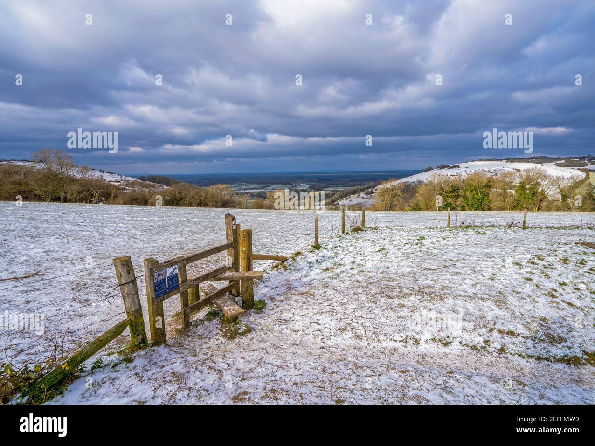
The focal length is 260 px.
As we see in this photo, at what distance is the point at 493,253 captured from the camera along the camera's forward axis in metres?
11.1

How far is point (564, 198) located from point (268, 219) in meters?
52.6

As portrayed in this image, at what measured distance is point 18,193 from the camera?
131 feet

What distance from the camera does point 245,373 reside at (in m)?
4.60

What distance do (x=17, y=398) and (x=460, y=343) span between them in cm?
779

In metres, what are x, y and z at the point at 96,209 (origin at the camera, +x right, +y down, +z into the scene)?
(-24.42, -1.69, 32.31)

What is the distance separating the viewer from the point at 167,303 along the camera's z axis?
25.5 feet

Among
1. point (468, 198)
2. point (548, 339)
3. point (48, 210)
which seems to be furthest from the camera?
point (468, 198)

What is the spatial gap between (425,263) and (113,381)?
10128 millimetres

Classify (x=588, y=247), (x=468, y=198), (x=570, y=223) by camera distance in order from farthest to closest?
1. (x=468, y=198)
2. (x=570, y=223)
3. (x=588, y=247)

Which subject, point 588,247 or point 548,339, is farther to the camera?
point 588,247

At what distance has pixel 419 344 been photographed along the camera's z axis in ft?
19.3

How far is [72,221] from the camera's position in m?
21.8

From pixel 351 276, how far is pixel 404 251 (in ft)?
13.3

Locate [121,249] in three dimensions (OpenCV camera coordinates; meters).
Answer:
(-8.90, 1.35, 13.41)

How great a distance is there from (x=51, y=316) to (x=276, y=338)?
5.84 m

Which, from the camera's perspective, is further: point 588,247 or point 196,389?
point 588,247

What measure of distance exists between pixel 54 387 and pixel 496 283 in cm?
1083

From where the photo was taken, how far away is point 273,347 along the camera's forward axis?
5.56m

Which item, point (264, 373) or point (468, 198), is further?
point (468, 198)

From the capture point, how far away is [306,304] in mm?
7388

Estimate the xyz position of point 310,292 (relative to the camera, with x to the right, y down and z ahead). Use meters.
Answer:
(0.41, 2.15, 8.09)

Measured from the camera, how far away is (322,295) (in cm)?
790
